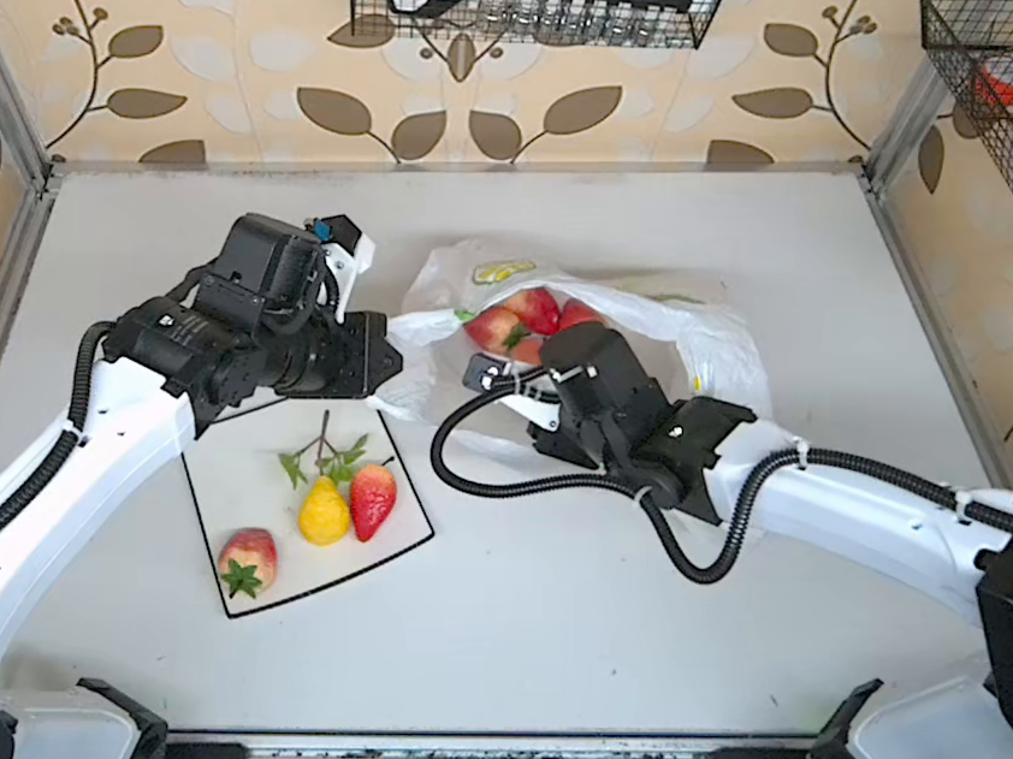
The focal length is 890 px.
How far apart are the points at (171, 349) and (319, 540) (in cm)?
39.0
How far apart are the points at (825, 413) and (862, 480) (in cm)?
49.9
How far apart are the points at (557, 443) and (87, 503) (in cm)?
44.2
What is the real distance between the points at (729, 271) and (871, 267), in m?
0.188
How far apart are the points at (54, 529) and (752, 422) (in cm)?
45.0
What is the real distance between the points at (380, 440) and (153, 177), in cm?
52.5
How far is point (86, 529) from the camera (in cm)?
48.8
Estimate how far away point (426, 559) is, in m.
0.874
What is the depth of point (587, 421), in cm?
68.2
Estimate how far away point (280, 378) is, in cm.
64.6
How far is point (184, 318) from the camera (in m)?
0.561
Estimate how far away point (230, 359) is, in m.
0.552
